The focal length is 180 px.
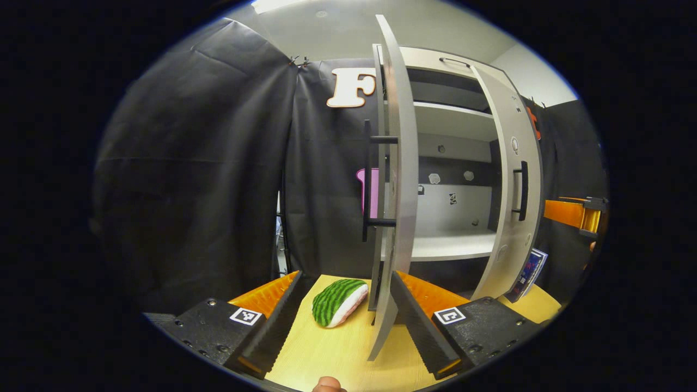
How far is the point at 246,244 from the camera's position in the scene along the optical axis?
0.602 m

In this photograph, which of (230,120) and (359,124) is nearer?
(230,120)

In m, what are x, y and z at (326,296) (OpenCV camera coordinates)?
(-0.072, 0.378, 0.501)

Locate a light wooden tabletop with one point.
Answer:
[337,348]

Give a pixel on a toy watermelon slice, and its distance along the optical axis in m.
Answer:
(338, 301), 0.474 m

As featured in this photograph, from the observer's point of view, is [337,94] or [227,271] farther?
[337,94]

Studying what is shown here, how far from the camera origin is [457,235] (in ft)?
1.709

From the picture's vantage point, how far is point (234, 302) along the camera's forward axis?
73 millimetres

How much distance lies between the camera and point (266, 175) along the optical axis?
27.42 inches

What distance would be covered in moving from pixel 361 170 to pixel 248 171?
0.475m

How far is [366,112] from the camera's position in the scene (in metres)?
0.703

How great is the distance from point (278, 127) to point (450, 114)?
720mm

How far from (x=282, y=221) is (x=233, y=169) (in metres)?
0.415

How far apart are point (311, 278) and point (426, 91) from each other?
1.186 metres

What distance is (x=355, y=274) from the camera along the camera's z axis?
0.826 m

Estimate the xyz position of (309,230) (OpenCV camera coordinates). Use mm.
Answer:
(-196, 185, 850)

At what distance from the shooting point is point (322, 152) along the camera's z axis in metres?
0.785

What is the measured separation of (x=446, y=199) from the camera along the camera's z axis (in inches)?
24.28

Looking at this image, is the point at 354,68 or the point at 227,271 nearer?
the point at 227,271
